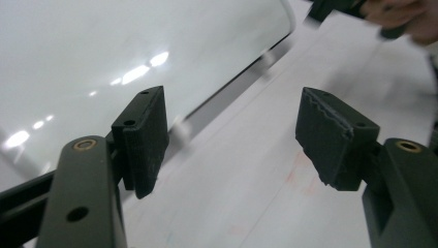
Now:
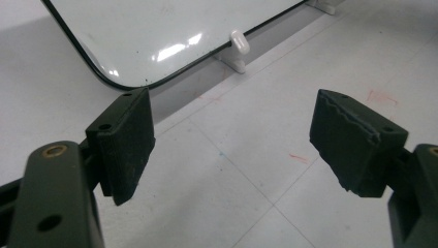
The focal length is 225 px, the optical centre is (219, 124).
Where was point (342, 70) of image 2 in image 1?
[274, 135]
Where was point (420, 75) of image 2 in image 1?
hidden
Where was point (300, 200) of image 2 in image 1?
out of view
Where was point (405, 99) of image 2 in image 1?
hidden
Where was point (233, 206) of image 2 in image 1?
out of view
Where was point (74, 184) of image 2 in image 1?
on the gripper
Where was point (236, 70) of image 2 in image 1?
[181, 147]
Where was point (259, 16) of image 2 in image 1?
[197, 99]
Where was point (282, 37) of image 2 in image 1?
[223, 106]
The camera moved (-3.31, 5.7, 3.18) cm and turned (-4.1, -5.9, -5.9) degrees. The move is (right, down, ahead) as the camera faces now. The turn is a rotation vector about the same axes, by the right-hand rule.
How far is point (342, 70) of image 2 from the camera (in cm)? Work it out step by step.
Same point in image 1: (274, 135)
Lens distortion: small
Corrected for the turn = (274, 135) rotated by (4.1, 5.9, 5.9) degrees = (298, 126)
Shift in y = 126 - 70 = 56 px
Pixels from centre = 126 - 124 = 2 px
Depth = (focal length × move down - pixels from centre × move ahead) / shift = (225 × 5.7 - 2 × 3.18) / 56 = (1282.5 - 6.36) / 56 = 1276.14 / 56 = 22.8 cm
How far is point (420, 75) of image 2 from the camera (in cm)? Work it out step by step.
Same point in image 1: hidden, so can't triangulate
Depth by eye ≈ 23.0 cm
